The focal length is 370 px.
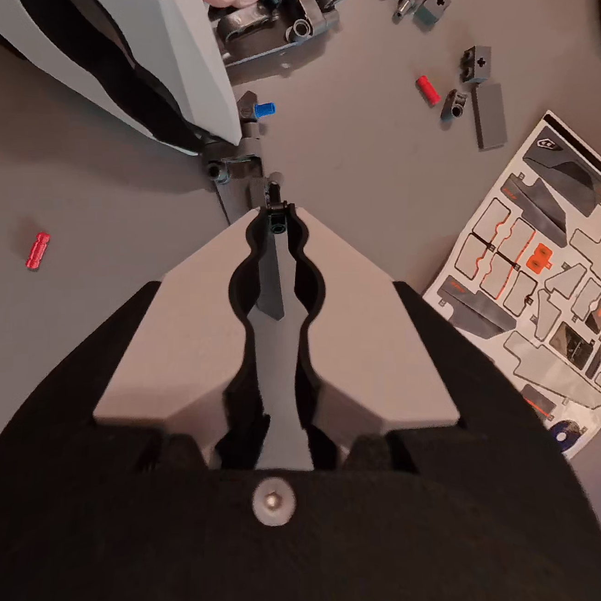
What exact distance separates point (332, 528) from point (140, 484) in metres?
0.03

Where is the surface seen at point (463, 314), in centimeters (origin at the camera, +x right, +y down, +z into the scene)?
(8.9, 0.4, 21.3)

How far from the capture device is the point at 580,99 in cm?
20.8

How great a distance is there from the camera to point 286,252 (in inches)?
7.21

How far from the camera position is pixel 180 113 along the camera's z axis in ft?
0.41

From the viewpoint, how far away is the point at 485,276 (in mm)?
212

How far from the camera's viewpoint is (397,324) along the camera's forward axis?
3.35 inches

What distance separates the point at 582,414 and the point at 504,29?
0.23 meters

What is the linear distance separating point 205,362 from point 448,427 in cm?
4.5

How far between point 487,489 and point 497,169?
7.62 inches

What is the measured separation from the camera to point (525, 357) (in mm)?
230

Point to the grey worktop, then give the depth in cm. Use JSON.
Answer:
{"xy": [362, 114], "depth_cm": 17.6}

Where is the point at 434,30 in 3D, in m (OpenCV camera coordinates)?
(0.069, -0.141, 0.175)

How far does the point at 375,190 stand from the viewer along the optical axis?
18.8cm

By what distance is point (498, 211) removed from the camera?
209 mm

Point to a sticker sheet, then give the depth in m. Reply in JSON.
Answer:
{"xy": [563, 281], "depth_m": 0.226}
